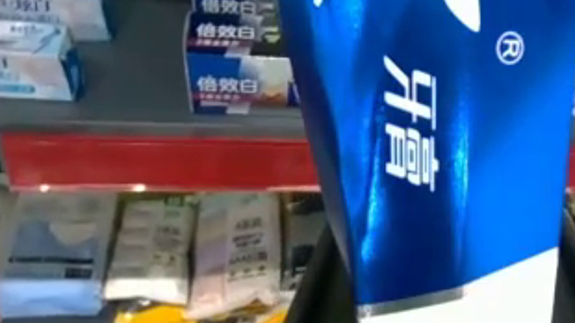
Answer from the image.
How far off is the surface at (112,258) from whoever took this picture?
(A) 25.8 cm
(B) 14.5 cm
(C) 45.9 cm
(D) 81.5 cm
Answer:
D
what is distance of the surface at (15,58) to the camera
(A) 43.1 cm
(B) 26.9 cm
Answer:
A
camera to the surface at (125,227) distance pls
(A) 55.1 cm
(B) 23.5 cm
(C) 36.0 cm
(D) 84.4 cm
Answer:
D
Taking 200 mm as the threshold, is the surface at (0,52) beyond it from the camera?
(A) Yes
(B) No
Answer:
A
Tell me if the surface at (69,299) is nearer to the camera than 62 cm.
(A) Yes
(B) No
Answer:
B
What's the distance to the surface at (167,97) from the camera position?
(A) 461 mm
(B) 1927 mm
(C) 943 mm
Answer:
A
